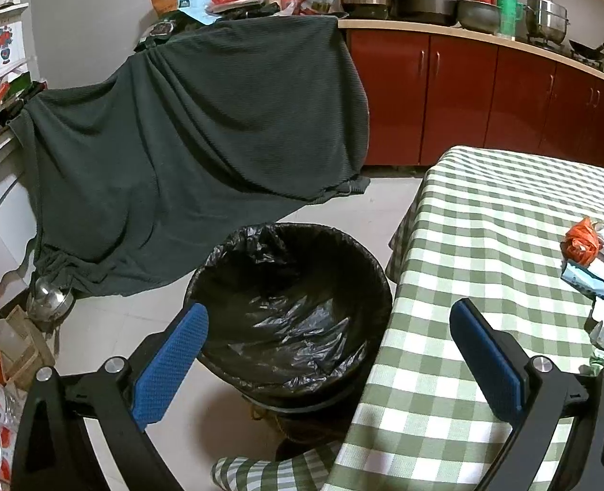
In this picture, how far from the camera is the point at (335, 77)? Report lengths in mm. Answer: Around 1073 mm.
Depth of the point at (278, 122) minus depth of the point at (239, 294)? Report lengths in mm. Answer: by 801 mm
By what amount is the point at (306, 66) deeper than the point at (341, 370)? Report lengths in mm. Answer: by 807 mm
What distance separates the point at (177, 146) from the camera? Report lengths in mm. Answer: 1253 mm, roughly.
